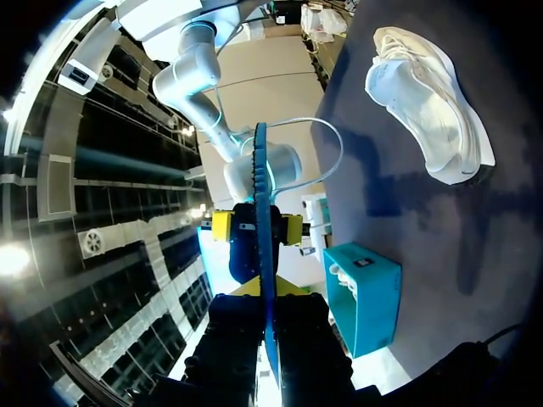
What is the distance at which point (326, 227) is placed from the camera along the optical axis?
196.7 cm

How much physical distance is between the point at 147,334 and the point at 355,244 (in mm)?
5595

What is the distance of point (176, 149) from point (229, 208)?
493.1 cm

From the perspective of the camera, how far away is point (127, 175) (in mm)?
3752

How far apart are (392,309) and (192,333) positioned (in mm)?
6936

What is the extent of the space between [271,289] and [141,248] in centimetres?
534.7

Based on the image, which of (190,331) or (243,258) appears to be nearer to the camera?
(243,258)

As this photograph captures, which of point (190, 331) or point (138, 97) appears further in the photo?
point (190, 331)

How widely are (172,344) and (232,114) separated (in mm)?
6395

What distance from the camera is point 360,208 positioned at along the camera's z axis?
0.584m

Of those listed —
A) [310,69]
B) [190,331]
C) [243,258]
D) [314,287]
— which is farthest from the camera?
[190,331]

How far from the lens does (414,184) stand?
28.2 centimetres

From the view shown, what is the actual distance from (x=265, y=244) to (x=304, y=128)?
2290mm

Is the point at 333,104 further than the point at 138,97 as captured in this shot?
No

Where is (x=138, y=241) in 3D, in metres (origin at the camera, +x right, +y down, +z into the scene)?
(-3.601, 0.923, 3.905)

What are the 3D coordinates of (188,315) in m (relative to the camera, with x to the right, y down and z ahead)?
(-2.875, 3.834, 5.042)

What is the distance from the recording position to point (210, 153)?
2.155 metres

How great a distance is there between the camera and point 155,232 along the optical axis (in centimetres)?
457.2

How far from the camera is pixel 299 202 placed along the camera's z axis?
7.494ft

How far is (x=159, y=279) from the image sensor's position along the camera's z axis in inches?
169.29

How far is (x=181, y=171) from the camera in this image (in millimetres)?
5890

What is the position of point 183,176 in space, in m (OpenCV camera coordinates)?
(-3.224, -1.151, 6.098)

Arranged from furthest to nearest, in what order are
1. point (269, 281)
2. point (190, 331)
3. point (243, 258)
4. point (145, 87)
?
point (190, 331)
point (145, 87)
point (243, 258)
point (269, 281)
